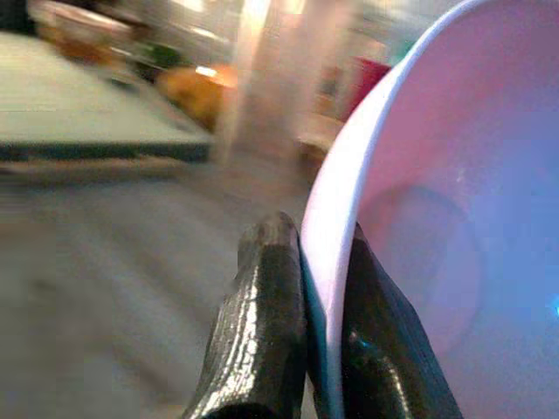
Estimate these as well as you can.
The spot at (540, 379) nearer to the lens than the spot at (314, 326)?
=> No.
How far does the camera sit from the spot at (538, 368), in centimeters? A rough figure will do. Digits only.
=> 14
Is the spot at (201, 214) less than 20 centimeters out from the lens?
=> No.
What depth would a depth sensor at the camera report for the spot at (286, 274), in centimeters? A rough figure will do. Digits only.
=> 6
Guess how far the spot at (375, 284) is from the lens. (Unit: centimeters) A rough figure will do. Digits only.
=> 6
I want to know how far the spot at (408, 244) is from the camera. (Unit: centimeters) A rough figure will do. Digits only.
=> 13
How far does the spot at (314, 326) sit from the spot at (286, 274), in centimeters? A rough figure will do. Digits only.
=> 1
